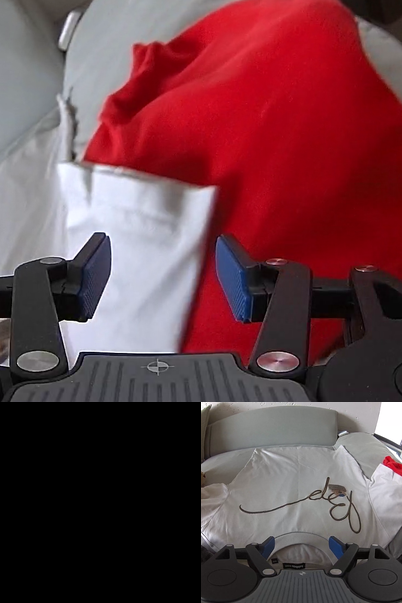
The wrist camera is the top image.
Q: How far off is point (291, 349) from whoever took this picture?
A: Around 0.066 metres.
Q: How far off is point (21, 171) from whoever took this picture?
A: Around 0.516 metres.
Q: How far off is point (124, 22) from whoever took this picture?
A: Around 0.454 metres.
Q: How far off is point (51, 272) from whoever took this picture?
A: Around 0.091 metres.
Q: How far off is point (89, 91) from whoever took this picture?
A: Around 0.453 metres.
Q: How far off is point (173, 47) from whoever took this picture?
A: Around 0.312 metres.
